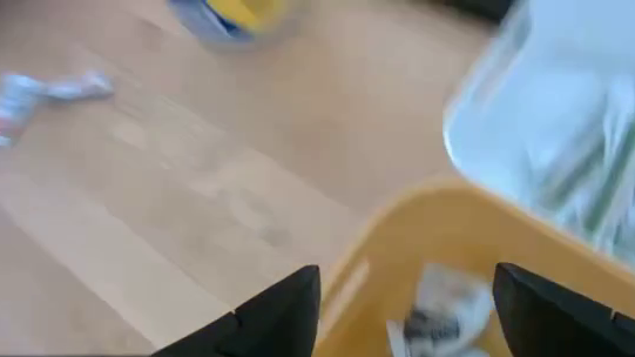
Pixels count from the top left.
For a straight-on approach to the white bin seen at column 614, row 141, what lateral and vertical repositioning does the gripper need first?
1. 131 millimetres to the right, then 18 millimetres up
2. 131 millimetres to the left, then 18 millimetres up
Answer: 1
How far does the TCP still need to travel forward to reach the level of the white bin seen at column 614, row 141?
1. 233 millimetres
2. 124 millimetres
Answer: 2
